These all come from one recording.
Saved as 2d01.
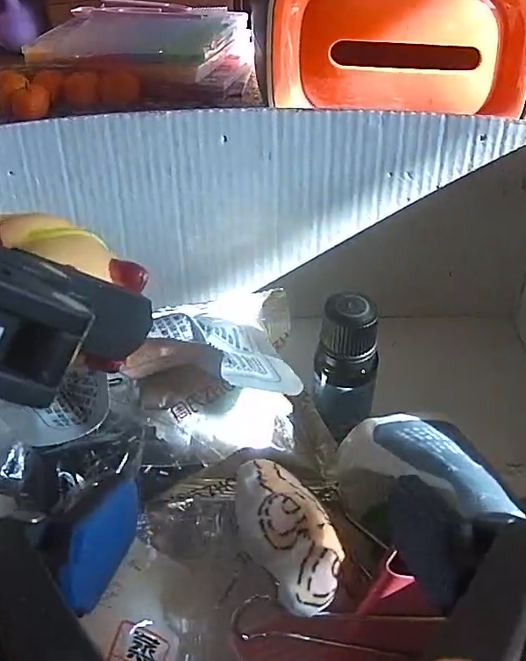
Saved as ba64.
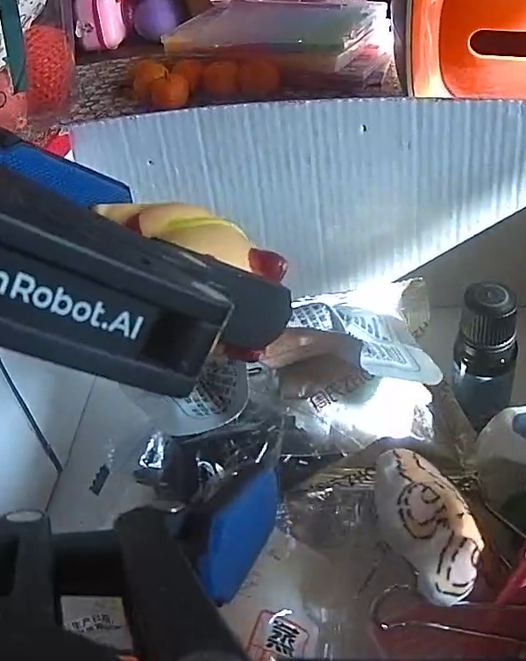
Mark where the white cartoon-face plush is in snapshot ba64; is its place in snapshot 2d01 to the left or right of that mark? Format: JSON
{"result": "left"}

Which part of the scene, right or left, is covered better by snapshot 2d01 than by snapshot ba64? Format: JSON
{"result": "right"}

